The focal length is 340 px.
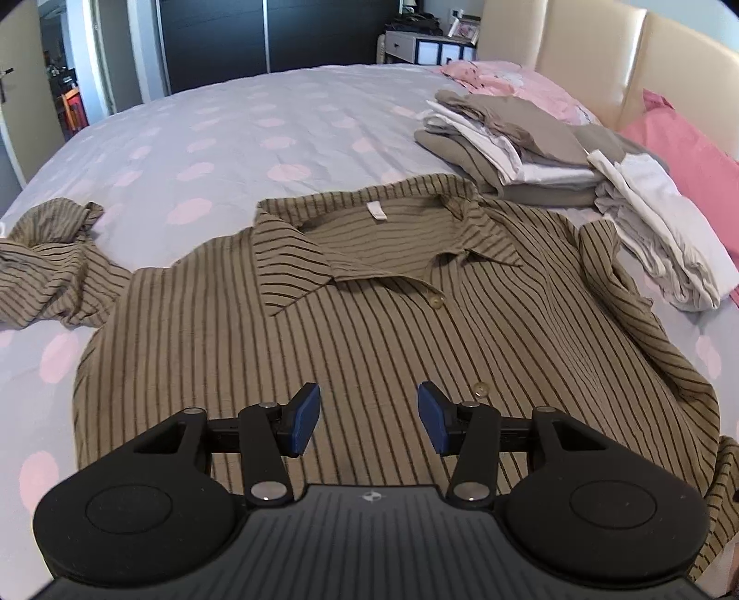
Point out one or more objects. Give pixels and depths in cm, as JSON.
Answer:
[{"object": "spotted lilac bedcover", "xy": [239, 135], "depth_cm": 65.1}, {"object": "cream headboard", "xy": [600, 55], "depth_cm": 73.9}]

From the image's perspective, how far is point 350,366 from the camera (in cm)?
28.0

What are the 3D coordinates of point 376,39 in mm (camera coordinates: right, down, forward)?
(33, -1854, 1859)

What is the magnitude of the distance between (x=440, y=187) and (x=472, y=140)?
5.18 inches

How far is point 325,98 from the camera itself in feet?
2.791

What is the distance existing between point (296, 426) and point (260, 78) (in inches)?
56.25

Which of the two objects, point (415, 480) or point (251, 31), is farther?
point (251, 31)

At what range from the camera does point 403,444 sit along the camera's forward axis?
0.779 ft

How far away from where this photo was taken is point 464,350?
0.298m

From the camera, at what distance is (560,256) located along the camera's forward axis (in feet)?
1.281

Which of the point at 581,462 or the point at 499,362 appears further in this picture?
the point at 499,362

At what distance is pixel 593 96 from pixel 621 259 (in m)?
0.885

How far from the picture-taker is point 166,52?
149.0 centimetres

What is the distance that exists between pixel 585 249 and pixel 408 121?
541 mm

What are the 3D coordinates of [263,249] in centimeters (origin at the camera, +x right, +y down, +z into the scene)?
(-11.9, -6.2, 35.8)

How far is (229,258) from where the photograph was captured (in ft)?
1.176

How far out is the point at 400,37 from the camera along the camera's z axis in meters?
1.477

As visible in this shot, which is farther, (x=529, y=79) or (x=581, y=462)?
(x=529, y=79)
